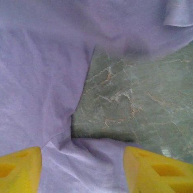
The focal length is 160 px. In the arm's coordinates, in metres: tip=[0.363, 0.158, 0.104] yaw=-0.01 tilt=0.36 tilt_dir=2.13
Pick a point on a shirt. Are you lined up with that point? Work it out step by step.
Shirt: pixel (20, 88)
Going straight down, the gripper lands at: (97, 115)
Offset right in the picture ≈ -0.092 m
Offset up in the picture ≈ 0.028 m
Picture right, in the arm's axes = (cos(yaw), sin(yaw)) = (cos(-0.01), sin(-0.01)) = (1.000, -0.010)
Picture up, in the arm's axes = (-sin(yaw), cos(yaw)) = (0.010, 1.000)
Move = offset right × picture right + offset up × picture up = -0.092 × (1.000, -0.010) + 0.028 × (0.010, 1.000) = (-0.092, 0.029) m
Goal = tip + move = (0.363, 0.158) + (-0.092, 0.029) = (0.271, 0.187) m
Length of the move = √((-0.092)² + 0.029²) = 0.096 m
Lined up (within 0.02 m)? 0.096 ≥ 0.02, so no
